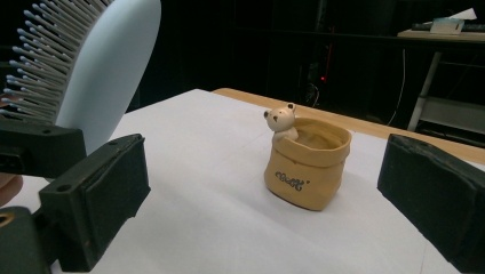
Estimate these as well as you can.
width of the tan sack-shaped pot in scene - 7.5 cm.
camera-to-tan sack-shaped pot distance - 24.1 cm.
